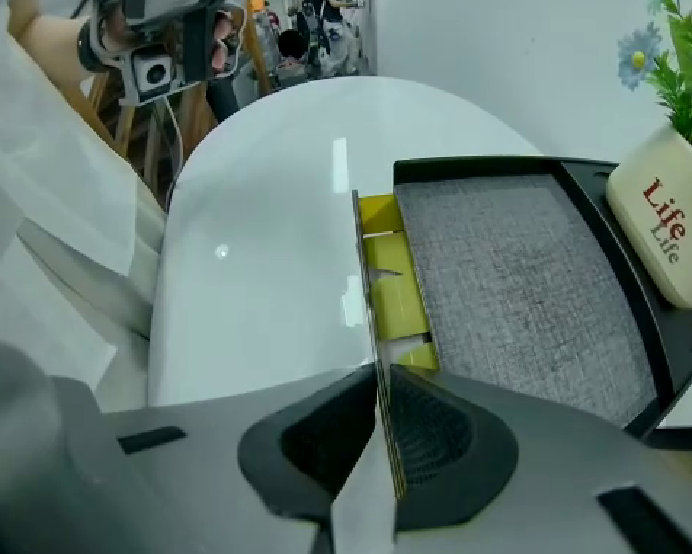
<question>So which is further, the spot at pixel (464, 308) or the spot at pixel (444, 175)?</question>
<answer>the spot at pixel (444, 175)</answer>
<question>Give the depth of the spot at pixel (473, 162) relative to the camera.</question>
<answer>133 millimeters</answer>
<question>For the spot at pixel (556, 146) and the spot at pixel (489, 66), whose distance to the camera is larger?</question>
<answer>the spot at pixel (489, 66)</answer>
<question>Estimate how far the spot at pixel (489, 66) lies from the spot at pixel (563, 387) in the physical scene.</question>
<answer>622 millimeters</answer>
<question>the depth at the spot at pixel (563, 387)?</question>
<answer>78 millimeters</answer>
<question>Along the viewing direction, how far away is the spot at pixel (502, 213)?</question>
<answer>125 millimeters</answer>
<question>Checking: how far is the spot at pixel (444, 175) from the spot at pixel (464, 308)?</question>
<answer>98 millimeters</answer>
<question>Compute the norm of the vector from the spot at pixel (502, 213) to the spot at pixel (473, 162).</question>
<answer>45 millimeters</answer>
